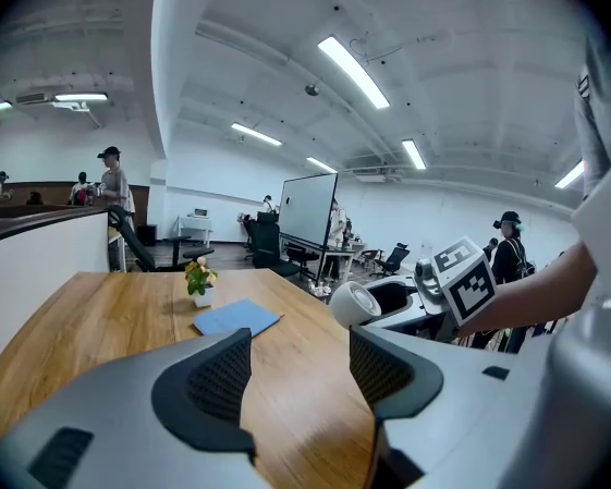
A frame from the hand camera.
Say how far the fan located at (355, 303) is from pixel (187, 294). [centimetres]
About 58.8 centimetres.
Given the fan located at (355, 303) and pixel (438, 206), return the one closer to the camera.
That would be the fan located at (355, 303).
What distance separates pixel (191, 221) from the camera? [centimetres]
Estimated at 362.7 centimetres.
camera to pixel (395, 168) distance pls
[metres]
I'd say 4.137 metres.
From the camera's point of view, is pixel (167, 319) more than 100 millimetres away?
yes
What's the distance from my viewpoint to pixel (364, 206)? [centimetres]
That's 524.2 centimetres.
